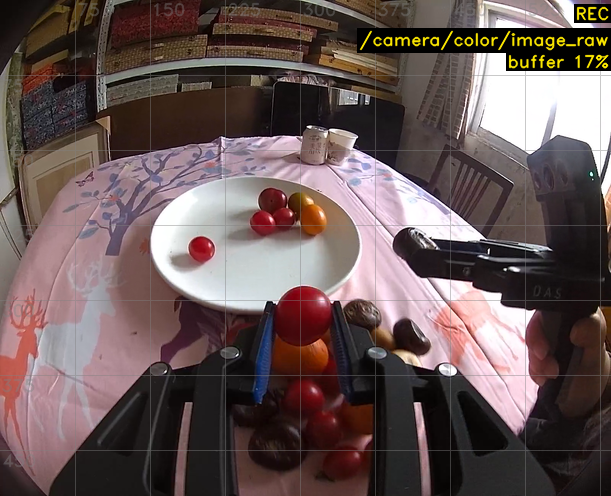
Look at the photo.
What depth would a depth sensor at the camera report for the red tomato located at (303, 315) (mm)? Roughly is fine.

105 millimetres

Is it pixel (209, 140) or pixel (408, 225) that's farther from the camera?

pixel (209, 140)

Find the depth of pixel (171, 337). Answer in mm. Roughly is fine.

185 millimetres

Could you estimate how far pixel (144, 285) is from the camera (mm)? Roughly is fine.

221 millimetres

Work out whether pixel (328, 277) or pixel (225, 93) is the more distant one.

pixel (225, 93)

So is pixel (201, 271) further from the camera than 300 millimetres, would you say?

no

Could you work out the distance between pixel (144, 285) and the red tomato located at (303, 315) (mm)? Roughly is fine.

213 millimetres

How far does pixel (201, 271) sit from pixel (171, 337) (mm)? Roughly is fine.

82 millimetres

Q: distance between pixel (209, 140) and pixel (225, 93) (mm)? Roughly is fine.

267 millimetres

